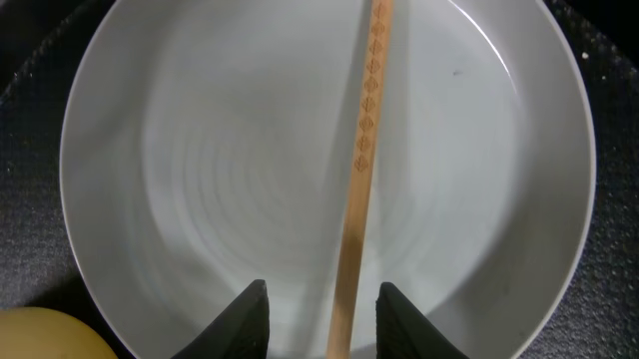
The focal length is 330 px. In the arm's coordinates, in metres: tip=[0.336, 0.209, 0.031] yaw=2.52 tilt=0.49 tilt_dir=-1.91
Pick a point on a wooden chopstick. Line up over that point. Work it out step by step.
Wooden chopstick: pixel (357, 212)
Spot straight below the gripper: (330, 268)
Offset right in the image: about 0.011 m
Offset up in the image: about 0.023 m
Image right, in the arm's axes = (cos(yaw), sin(yaw)) = (cos(2.52), sin(2.52)) = (-0.813, 0.582)
Image up, in the arm's axes = (-sin(yaw), cos(yaw)) = (-0.582, -0.813)
Move = offset right * image right + offset up * image up = 0.011 * (-0.813, 0.582) + 0.023 * (-0.582, -0.813) = (-0.022, -0.012) m
Target = tip + move = (0.336, 0.209) + (-0.022, -0.012) = (0.314, 0.197) m
Length of the move = sqrt((-0.022)^2 + (-0.012)^2) = 0.025 m
Already lined up (within 0.02 m)? 0.025 >= 0.02, so no
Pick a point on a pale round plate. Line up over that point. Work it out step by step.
Pale round plate: pixel (212, 119)
Spot straight below the gripper: (330, 268)
Offset right in the image: about -0.052 m
Offset up in the image: about 0.062 m
Image right, in the arm's axes = (cos(yaw), sin(yaw)) = (cos(2.52), sin(2.52)) = (-0.813, 0.582)
Image up, in the arm's axes = (-sin(yaw), cos(yaw)) = (-0.582, -0.813)
Move = offset right * image right + offset up * image up = -0.052 * (-0.813, 0.582) + 0.062 * (-0.582, -0.813) = (0.006, -0.081) m
Target = tip + move = (0.336, 0.209) + (0.006, -0.081) = (0.342, 0.128) m
Length of the move = sqrt(0.006^2 + (-0.081)^2) = 0.081 m
Already lined up (within 0.02 m)? 0.081 >= 0.02, so no
